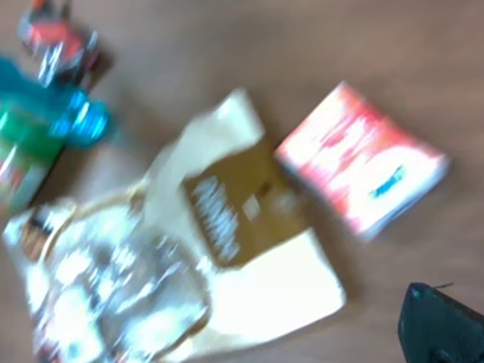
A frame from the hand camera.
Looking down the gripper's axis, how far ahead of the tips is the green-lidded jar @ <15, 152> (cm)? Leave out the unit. 26.8
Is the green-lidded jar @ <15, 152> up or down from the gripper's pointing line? down
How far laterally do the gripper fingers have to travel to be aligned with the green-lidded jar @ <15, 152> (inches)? left: 5.6
